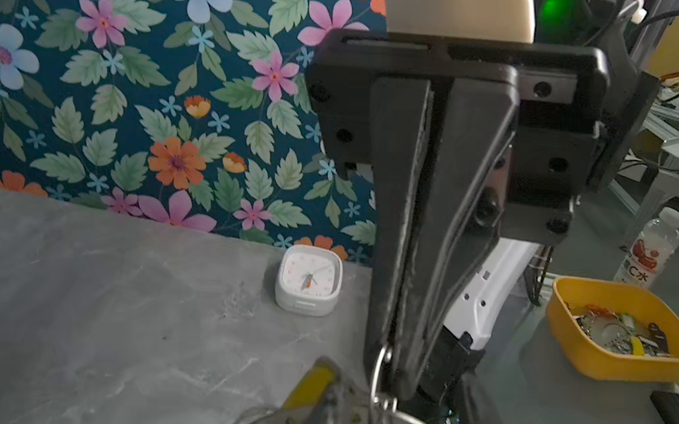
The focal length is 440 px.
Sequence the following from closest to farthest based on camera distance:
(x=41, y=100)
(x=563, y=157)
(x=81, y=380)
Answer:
(x=563, y=157)
(x=81, y=380)
(x=41, y=100)

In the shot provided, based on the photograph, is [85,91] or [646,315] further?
[646,315]

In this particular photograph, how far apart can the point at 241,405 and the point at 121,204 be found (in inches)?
16.92

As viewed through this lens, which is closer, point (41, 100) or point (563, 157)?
point (563, 157)

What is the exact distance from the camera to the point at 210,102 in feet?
2.353

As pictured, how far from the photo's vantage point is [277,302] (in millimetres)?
671

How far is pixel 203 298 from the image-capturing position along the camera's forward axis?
65.3 centimetres

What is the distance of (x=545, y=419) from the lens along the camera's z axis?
0.598 meters

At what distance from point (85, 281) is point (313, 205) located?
33.1 centimetres

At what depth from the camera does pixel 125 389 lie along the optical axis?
21.08 inches

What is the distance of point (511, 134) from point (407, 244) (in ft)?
0.161

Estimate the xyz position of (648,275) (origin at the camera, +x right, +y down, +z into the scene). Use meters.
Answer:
(0.602, 0.116, 0.800)

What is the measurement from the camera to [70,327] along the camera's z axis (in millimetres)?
580

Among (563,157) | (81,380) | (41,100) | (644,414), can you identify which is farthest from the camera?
(41,100)

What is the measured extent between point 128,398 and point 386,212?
0.495 meters

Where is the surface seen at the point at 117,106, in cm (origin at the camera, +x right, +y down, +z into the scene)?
(-33.3, -15.8, 73.0)

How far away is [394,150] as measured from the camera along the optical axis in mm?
132

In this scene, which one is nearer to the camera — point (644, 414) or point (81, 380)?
point (81, 380)

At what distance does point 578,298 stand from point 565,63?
75.2 cm

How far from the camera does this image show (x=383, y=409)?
114 millimetres

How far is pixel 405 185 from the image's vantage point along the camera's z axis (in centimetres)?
12.6

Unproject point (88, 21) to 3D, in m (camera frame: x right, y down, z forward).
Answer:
(-0.351, -0.259, 0.666)

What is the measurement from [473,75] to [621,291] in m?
0.821
